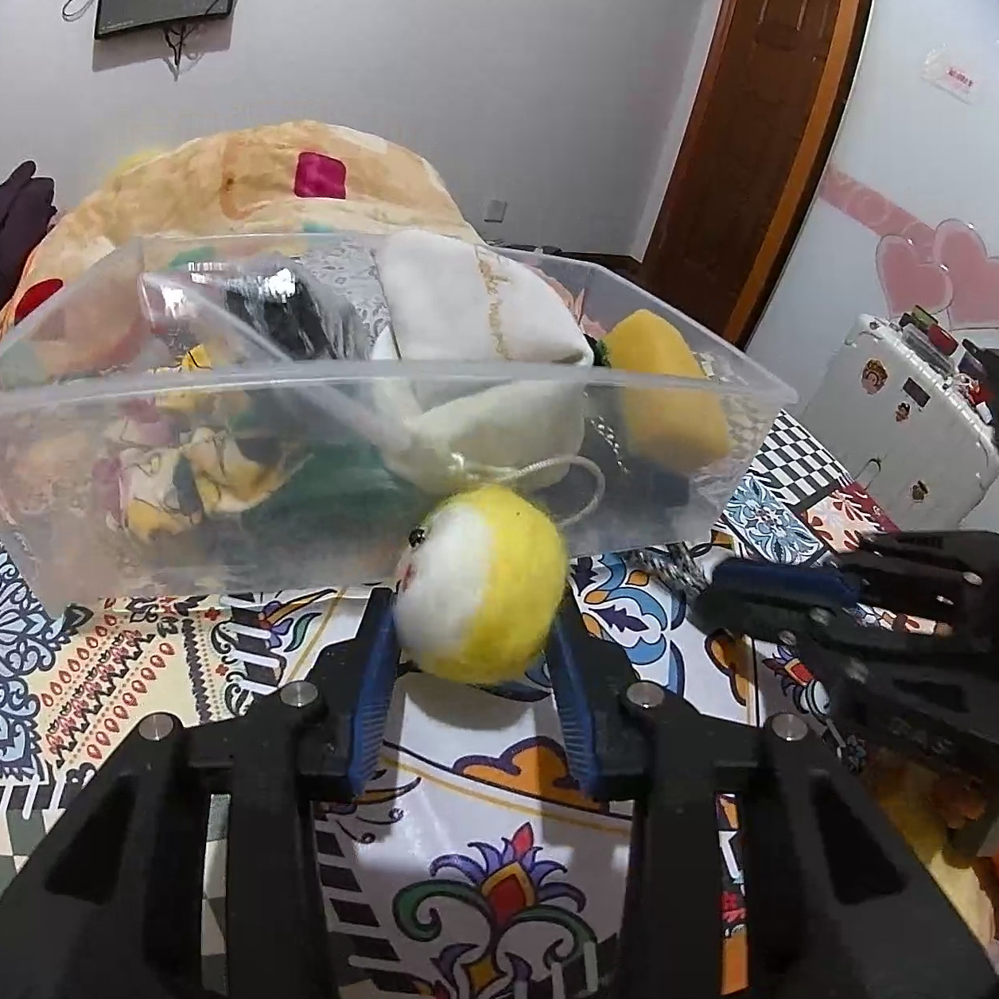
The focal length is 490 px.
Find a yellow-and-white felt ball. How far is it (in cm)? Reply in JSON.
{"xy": [488, 570], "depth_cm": 10.1}
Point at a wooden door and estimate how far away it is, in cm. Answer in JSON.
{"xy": [751, 125], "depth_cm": 137.7}
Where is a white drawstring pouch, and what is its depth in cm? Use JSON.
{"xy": [473, 324], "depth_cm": 16.4}
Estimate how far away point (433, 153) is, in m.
1.446
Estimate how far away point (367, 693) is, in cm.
8.2
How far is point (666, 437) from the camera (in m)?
0.143
